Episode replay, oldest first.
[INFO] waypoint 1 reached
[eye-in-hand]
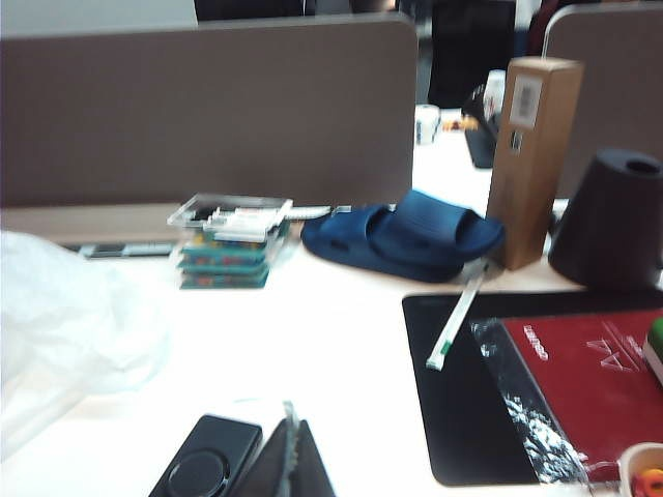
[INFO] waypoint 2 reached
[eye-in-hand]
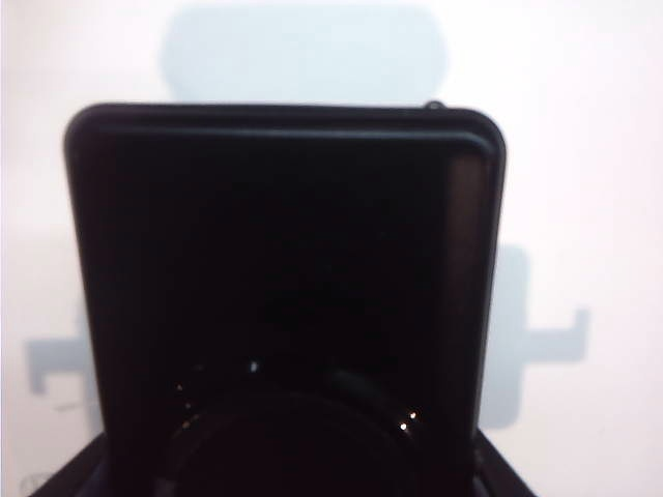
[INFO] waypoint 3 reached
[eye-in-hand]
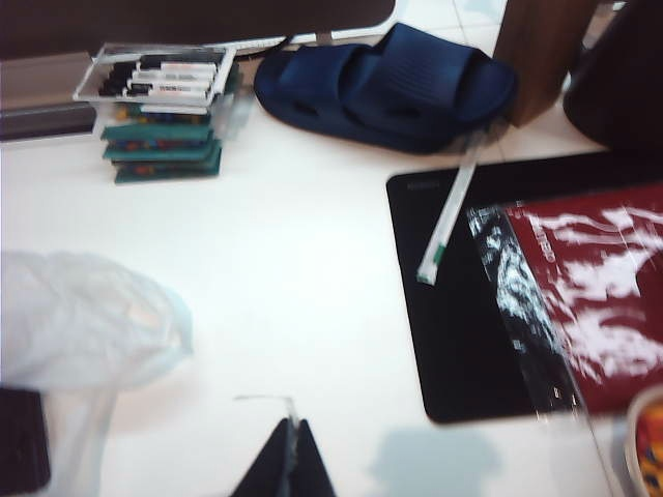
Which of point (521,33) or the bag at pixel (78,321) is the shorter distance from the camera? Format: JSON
{"value": "bag at pixel (78,321)"}
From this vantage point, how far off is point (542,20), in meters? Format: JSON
{"value_m": 0.471}
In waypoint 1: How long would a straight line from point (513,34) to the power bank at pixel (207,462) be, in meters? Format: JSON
{"value_m": 2.762}
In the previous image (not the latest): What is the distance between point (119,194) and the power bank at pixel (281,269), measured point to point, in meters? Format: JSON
{"value_m": 0.027}
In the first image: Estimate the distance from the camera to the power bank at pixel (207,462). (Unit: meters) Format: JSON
{"value_m": 0.434}
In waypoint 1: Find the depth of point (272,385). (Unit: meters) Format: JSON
{"value_m": 0.537}
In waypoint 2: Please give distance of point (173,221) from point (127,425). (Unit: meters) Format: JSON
{"value_m": 0.039}
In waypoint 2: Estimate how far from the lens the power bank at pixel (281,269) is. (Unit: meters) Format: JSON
{"value_m": 0.075}
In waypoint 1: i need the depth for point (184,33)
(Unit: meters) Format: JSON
{"value_m": 0.721}
